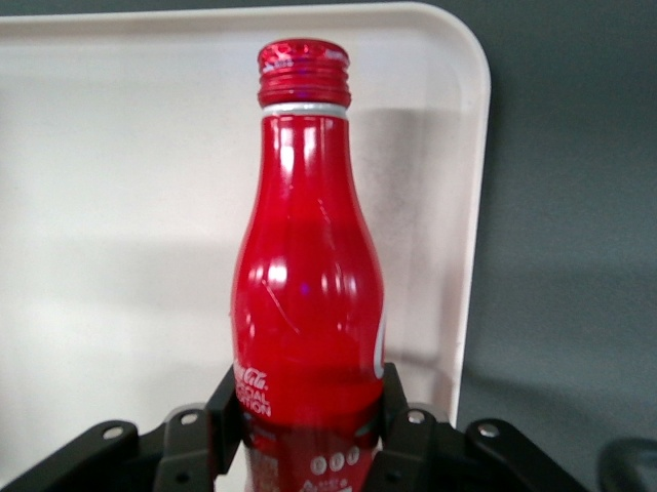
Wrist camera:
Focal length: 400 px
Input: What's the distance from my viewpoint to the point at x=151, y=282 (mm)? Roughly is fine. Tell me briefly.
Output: It's roughly 201 millimetres from the lens.
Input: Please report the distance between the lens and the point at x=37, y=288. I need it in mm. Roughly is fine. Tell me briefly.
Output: Around 215 millimetres.
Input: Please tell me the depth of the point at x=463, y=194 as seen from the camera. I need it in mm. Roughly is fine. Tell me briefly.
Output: It's roughly 168 millimetres from the lens.
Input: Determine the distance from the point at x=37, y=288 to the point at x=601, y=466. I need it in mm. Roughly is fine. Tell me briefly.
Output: ~288 millimetres
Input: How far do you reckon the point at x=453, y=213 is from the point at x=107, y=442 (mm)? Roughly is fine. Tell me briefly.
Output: 144 millimetres
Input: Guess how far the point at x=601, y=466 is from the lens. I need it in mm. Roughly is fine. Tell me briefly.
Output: I'd say 164 millimetres.
